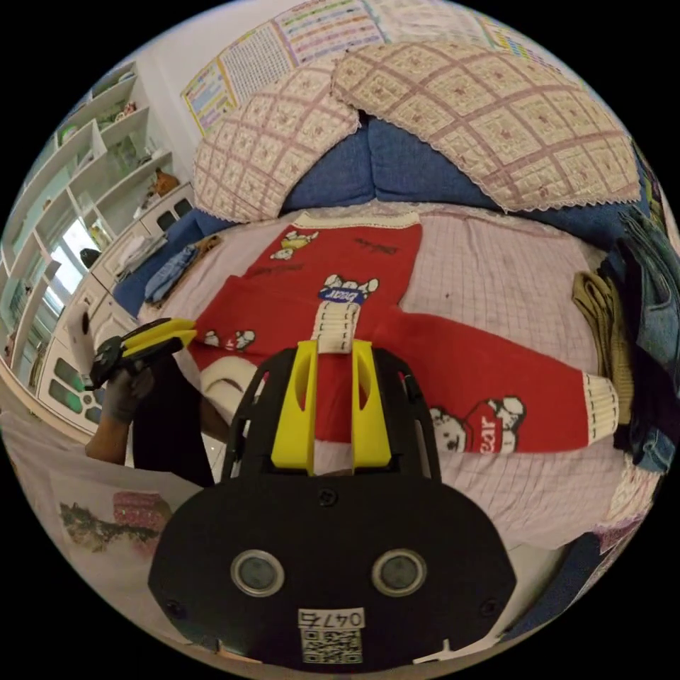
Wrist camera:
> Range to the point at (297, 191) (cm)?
46.8 centimetres
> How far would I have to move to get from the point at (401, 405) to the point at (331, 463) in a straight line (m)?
0.131 metres
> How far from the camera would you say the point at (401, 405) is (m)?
0.078 metres
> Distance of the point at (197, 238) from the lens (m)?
0.773 metres
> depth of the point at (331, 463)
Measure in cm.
16.8 centimetres
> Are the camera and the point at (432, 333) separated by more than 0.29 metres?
no
